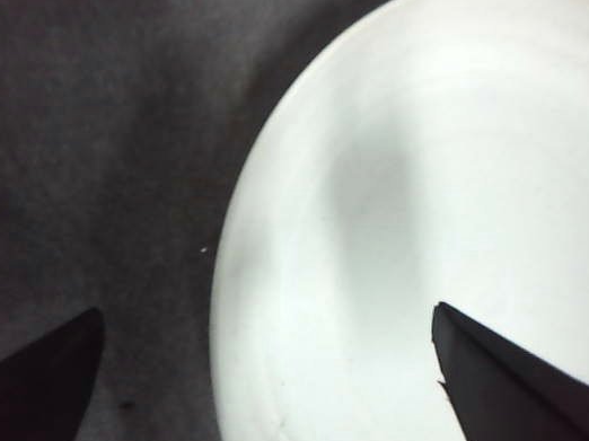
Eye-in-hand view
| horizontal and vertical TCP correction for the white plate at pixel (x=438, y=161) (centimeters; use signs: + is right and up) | 5.5, 2.2 |
